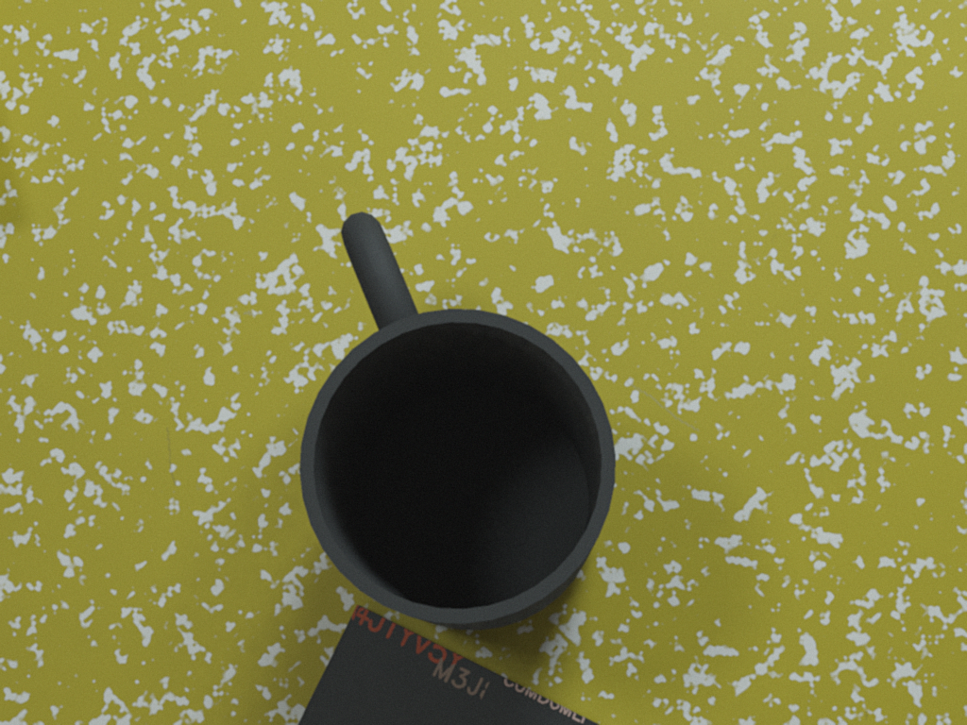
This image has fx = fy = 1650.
<question>Estimate the camera's range to the spot at pixel [103, 659].</question>
<answer>44.0 cm</answer>
<question>is the camera less than 100 cm away from the mug at [453, 457]
Return a boolean.</question>
<answer>True</answer>
<question>Depth reading at the spot at pixel [182, 163]?</question>
<answer>46.3 cm</answer>
<question>How far off is the spot at pixel [534, 69] from whoever took this picture?</question>
<answer>46.4 cm</answer>
<question>Taking 48 cm as the threshold, is the spot at pixel [386, 357] beyond it from the camera? Return a boolean.</question>
<answer>False</answer>
<question>Determine whether the spot at pixel [626, 9] is positioned at a distance of less than 30 cm from the camera. Return a boolean.</question>
<answer>False</answer>
<question>need distance the mug at [453, 457] to the spot at pixel [626, 9]</question>
<answer>13.6 cm</answer>
